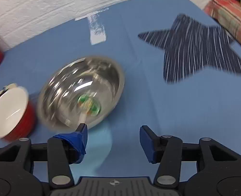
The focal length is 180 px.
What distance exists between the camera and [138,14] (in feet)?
1.47

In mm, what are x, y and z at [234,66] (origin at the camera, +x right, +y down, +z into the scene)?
(196, -50, 258)

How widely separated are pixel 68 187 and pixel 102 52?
35.4 cm

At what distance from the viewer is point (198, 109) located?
23.7 cm

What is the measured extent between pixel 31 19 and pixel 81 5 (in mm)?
184

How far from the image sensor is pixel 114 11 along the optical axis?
498mm

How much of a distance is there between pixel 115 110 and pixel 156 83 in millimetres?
79

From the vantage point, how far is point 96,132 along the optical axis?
26.3 cm

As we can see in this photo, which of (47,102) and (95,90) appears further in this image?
(95,90)

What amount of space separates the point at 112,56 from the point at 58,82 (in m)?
0.12

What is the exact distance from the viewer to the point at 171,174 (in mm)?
63

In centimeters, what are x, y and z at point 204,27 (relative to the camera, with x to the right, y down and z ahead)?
(18.5, -15.1, 34.1)

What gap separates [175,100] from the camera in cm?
25.8

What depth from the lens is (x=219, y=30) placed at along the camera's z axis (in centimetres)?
32.1

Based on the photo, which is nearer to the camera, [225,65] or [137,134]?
[137,134]

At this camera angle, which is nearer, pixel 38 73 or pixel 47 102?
pixel 47 102

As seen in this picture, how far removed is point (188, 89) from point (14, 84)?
0.42m

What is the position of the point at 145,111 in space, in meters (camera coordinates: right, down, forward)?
(0.036, 0.021, 0.262)

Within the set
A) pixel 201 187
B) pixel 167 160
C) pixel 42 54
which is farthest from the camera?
pixel 42 54

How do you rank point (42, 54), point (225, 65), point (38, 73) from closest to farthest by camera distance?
point (225, 65) → point (38, 73) → point (42, 54)

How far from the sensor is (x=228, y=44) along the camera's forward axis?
0.29 metres

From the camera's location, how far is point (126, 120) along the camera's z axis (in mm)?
262

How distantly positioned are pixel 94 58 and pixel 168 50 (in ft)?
0.46
